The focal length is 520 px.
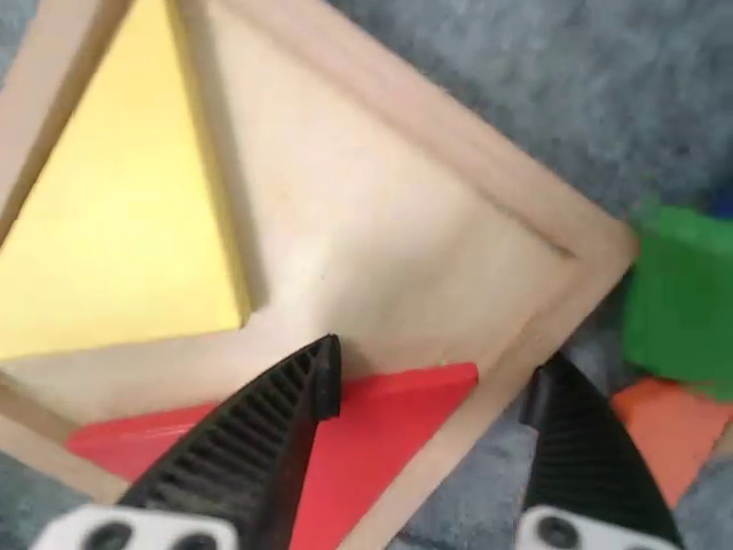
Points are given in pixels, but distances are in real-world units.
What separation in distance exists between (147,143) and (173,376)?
0.195 feet

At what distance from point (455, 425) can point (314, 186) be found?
0.212ft

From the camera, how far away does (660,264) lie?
0.097 metres

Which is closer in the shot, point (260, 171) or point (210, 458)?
point (210, 458)

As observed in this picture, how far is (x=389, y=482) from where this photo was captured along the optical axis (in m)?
0.132

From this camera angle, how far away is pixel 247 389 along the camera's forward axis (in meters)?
0.101

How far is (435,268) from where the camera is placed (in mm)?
116

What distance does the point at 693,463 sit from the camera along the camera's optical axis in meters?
0.112

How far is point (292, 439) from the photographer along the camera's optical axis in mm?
95

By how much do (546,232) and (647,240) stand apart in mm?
18

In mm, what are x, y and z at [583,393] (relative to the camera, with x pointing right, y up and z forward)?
(45, -25, 105)

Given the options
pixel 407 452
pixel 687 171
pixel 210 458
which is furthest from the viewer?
pixel 407 452

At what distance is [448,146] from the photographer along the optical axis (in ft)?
0.332

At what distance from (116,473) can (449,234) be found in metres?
0.103

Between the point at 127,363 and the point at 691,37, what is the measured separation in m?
0.143

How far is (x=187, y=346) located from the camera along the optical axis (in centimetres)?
12.7

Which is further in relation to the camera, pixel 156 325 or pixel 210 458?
pixel 156 325

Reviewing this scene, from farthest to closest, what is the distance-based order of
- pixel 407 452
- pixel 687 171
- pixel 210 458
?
pixel 407 452, pixel 687 171, pixel 210 458

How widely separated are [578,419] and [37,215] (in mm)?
114

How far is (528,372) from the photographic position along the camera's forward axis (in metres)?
0.117

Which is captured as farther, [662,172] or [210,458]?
[662,172]

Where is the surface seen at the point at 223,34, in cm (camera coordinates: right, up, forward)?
(-2.7, 4.6, 10.3)

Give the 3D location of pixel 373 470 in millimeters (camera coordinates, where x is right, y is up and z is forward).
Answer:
(3, -50, 130)
